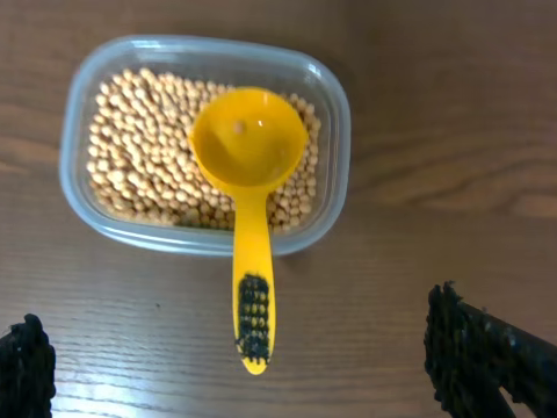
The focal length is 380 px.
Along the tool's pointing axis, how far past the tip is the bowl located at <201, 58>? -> about 6.7 inches
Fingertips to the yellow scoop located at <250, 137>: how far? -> about 6.5 inches
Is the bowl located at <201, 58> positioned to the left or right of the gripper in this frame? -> left
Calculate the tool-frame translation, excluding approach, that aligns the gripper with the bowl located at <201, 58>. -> 0.6 inches to the left, then 2.3 inches up
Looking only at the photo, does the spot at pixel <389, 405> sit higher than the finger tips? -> no
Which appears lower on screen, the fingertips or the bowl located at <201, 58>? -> the fingertips
